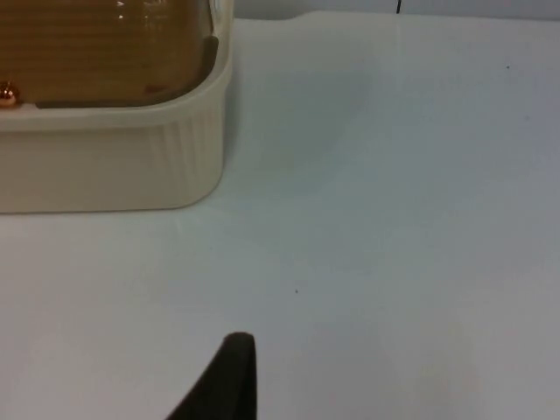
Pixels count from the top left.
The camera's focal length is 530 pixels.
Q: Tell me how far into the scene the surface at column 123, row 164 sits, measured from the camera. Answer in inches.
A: 17.4
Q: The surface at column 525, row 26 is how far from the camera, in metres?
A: 0.709
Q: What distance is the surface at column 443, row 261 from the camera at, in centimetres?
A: 46.9
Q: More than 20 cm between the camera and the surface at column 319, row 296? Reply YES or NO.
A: YES
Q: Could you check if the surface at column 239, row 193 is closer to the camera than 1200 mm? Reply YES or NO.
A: YES
